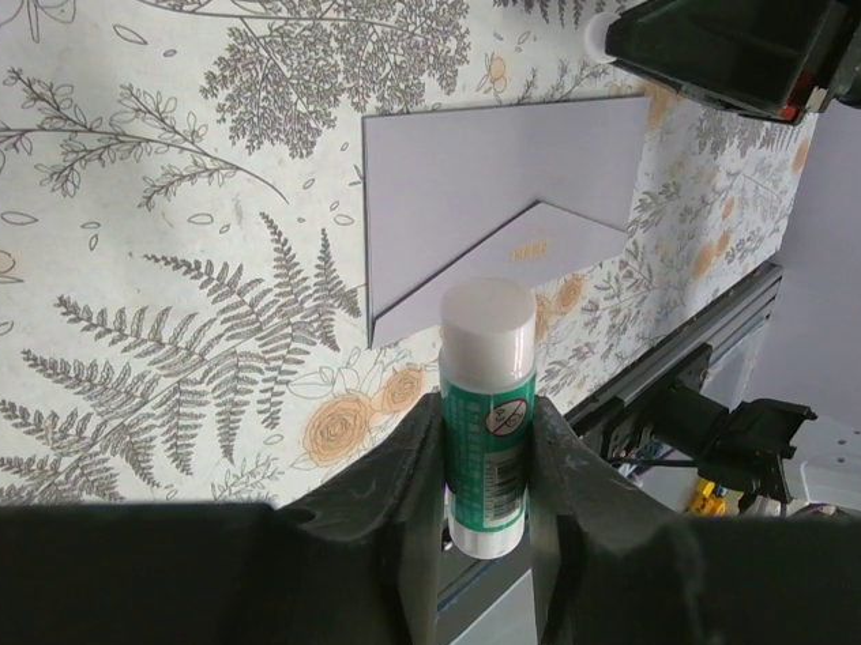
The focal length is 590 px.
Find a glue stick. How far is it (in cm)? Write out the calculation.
Pixel: (489, 305)
Endpoints: (444, 419), (530, 419)
Size in pixels = 530 - 444 = 86 px
Physical size ≈ 1.7 cm
Depth = focal length × physical size / size in pixels = 590 × 1.7 / 86 = 11.7 cm
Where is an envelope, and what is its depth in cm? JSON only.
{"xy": [502, 184], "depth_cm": 31.1}
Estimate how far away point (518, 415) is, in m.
0.12
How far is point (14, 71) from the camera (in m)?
0.16
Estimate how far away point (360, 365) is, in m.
0.29
